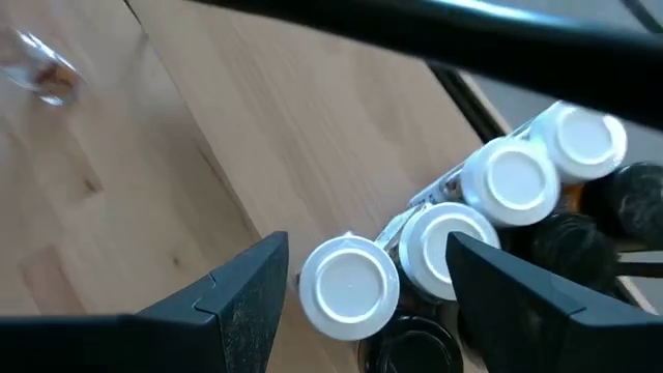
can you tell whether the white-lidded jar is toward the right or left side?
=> right
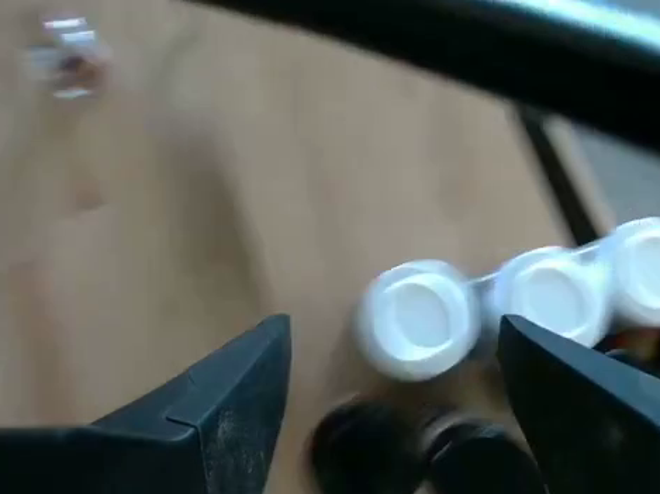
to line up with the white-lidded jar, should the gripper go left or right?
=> right
